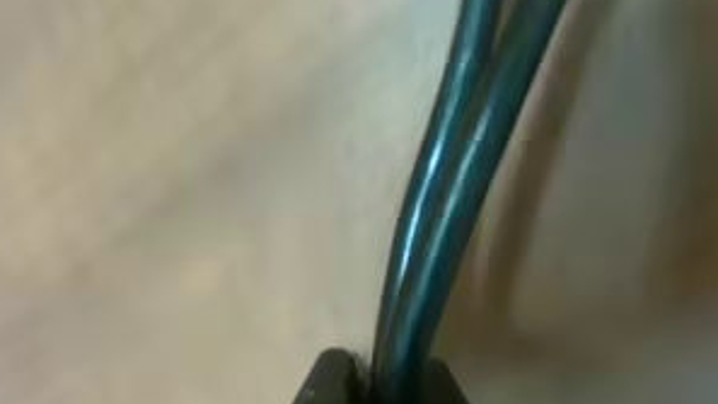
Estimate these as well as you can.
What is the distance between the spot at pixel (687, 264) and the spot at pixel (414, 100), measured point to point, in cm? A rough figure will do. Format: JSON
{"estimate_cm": 4}
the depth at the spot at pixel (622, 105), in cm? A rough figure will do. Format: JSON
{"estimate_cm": 10}
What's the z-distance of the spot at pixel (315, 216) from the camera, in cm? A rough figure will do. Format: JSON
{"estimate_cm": 12}
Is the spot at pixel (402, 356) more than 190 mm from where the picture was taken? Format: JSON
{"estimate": false}
